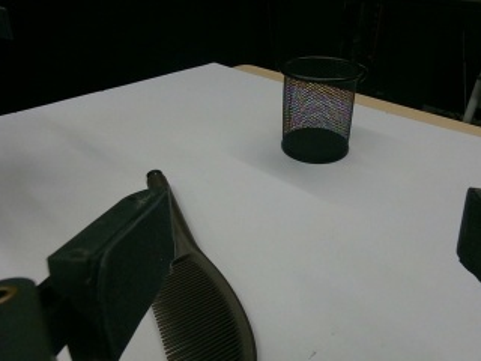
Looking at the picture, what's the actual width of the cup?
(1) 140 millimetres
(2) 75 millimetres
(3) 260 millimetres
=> 2
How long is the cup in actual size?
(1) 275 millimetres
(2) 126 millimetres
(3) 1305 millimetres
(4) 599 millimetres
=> 2
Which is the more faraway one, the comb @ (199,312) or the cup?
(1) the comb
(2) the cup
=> 2
